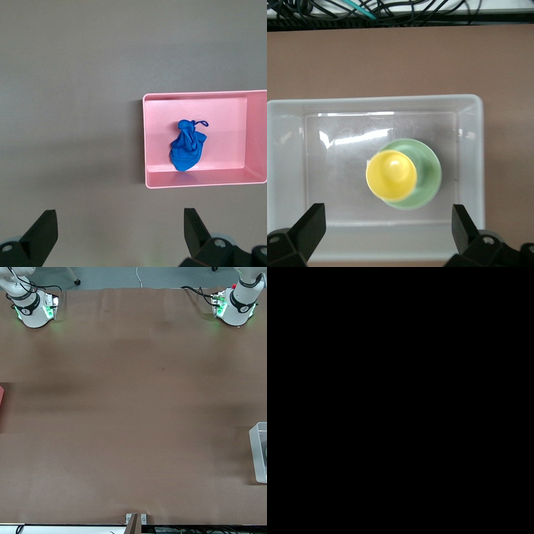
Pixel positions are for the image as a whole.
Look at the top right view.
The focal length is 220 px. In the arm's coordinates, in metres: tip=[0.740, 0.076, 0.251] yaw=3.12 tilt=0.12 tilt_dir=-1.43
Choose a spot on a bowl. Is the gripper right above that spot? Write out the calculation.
Bowl: pixel (429, 178)
Where the gripper would land: (397, 181)
Gap right in the picture ≈ 0.052 m
Gap up in the picture ≈ -0.005 m
Picture right, in the arm's axes = (cos(yaw), sin(yaw)) = (cos(3.12), sin(3.12)) = (-1.000, 0.022)
Picture up, in the arm's axes = (-sin(yaw), cos(yaw)) = (-0.022, -1.000)
Move = gap right * picture right + gap up * picture up = 0.052 * (-1.000, 0.022) + (-0.005) * (-0.022, -1.000) = (-0.052, 0.006) m
New position = tip + move = (0.740, 0.076) + (-0.052, 0.006) = (0.688, 0.082) m
Length of the move = sqrt((-0.052)^2 + 0.006^2) = 0.052 m
Lined up (within 0.02 m)? 0.052 >= 0.02, so no
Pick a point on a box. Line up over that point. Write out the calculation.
Box: pixel (284, 167)
Where the gripper would land: (397, 181)
Gap right in the picture ≈ -0.190 m
Gap up in the picture ≈ 0.021 m
Picture right, in the arm's axes = (cos(yaw), sin(yaw)) = (cos(3.12), sin(3.12)) = (-1.000, 0.022)
Picture up, in the arm's axes = (-sin(yaw), cos(yaw)) = (-0.022, -1.000)
Move = gap right * picture right + gap up * picture up = -0.190 * (-1.000, 0.022) + 0.021 * (-0.022, -1.000) = (0.190, -0.025) m
New position = tip + move = (0.740, 0.076) + (0.190, -0.025) = (0.930, 0.051) m
Length of the move = sqrt(0.190^2 + (-0.025)^2) = 0.192 m
Lined up to begin with (within 0.02 m)? 0.192 >= 0.02, so no
